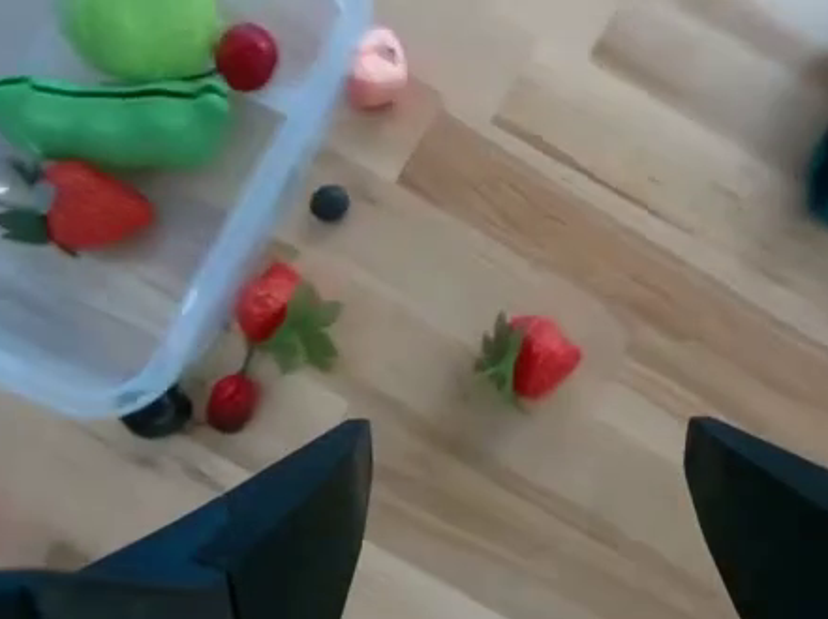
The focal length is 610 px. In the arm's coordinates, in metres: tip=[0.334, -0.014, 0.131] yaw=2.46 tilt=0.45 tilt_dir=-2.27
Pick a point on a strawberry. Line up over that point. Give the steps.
Strawberry: at (528, 357)
Spot straight below the gripper: (503, 416)
Offset right in the picture ≈ 0.009 m
Offset up in the picture ≈ 0.023 m
Picture right, in the arm's axes = (cos(yaw), sin(yaw)) = (cos(2.46), sin(2.46)) = (-0.777, 0.630)
Picture up, in the arm's axes = (-sin(yaw), cos(yaw)) = (-0.630, -0.777)
Move = offset right × picture right + offset up × picture up = 0.009 × (-0.777, 0.630) + 0.023 × (-0.630, -0.777) = (-0.021, -0.012) m
Target = tip + move = (0.334, -0.014) + (-0.021, -0.012) = (0.313, -0.026) m
Distance to move = √((-0.021)² + (-0.012)²) = 0.024 m
Lined up before the move (within 0.02 m)? 0.024 ≥ 0.02, so no
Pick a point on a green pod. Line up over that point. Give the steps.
Green pod: at (104, 113)
Spot straight below the gripper: (503, 416)
Offset right in the picture ≈ -0.146 m
Offset up in the picture ≈ 0.111 m
Picture right, in the arm's axes = (cos(yaw), sin(yaw)) = (cos(2.46), sin(2.46)) = (-0.777, 0.630)
Picture up, in the arm's axes = (-sin(yaw), cos(yaw)) = (-0.630, -0.777)
Move = offset right × picture right + offset up × picture up = -0.146 × (-0.777, 0.630) + 0.111 × (-0.630, -0.777) = (0.044, -0.178) m
Target = tip + move = (0.334, -0.014) + (0.044, -0.178) = (0.378, -0.192) m
Distance to move = √(0.044² + (-0.178)²) = 0.183 m
Lined up before the move (within 0.02 m)? 0.183 ≥ 0.02, so no
